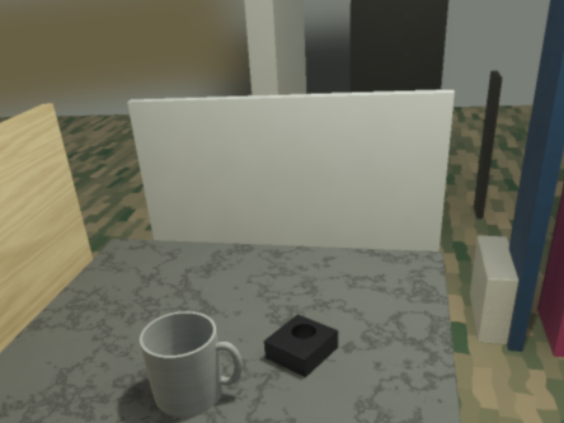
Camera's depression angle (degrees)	24
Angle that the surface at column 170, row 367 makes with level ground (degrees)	90
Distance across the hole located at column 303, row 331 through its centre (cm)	3.4
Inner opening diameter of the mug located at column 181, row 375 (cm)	8.6
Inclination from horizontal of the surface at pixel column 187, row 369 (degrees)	90
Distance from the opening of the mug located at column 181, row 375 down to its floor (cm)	8.9
